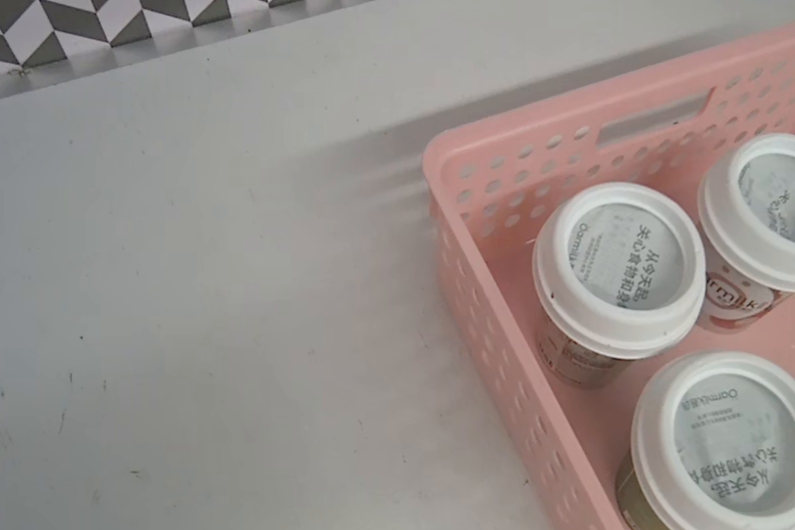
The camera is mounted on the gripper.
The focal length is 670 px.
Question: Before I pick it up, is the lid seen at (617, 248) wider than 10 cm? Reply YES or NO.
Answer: NO

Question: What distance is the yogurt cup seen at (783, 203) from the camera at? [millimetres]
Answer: roughly 312 mm

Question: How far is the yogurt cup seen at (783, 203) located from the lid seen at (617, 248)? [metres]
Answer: roughly 0.089 m

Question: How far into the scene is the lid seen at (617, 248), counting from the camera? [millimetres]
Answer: roughly 286 mm

